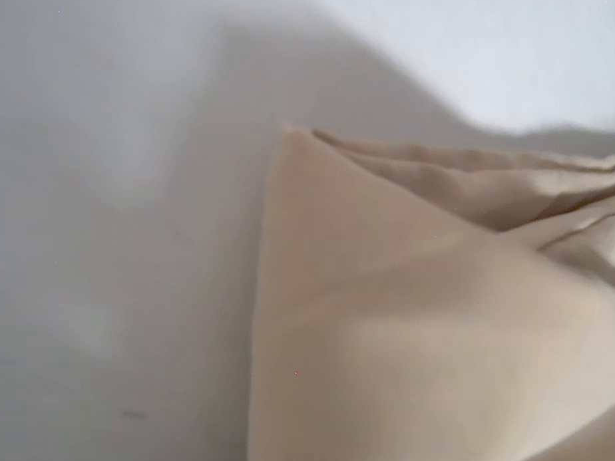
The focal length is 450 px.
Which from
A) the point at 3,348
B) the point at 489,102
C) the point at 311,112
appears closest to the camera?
the point at 3,348

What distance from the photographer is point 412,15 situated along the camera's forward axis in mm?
105

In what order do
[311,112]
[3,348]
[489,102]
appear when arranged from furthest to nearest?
[489,102], [311,112], [3,348]

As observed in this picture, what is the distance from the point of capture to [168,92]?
0.077 m

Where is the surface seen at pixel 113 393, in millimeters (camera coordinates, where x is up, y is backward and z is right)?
(-27, -78, -35)

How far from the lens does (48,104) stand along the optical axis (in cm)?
6.8

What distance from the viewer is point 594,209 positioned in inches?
5.79

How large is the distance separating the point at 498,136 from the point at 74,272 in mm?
108

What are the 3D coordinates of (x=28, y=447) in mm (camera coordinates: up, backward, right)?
(-34, -71, -46)

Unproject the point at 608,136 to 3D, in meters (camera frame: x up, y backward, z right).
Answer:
(0.030, -0.159, 0.103)

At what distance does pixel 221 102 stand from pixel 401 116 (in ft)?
0.142

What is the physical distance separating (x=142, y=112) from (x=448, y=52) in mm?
75

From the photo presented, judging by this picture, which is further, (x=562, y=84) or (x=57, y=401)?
(x=562, y=84)

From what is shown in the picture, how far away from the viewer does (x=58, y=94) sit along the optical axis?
6.9 cm

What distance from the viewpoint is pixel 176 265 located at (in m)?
0.081

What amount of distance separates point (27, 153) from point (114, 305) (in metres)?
0.026

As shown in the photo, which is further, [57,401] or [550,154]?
[550,154]

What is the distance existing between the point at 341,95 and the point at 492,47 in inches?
2.01

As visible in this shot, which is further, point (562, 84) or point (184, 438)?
point (562, 84)

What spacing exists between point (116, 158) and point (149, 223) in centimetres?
1.1

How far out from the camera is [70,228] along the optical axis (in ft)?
0.233

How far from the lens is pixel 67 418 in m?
0.074

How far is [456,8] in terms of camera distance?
0.370 feet
